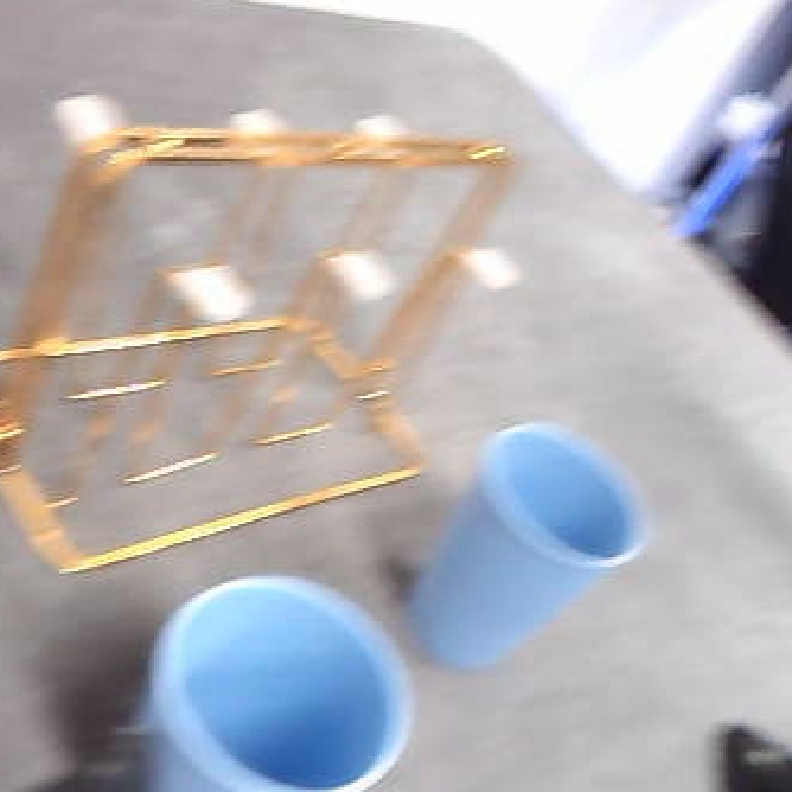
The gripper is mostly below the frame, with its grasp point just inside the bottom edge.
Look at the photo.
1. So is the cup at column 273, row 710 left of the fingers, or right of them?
Left.
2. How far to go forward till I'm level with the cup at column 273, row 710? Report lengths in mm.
242 mm.
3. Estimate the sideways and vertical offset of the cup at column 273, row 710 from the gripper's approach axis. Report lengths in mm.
Left by 61 mm, down by 127 mm.
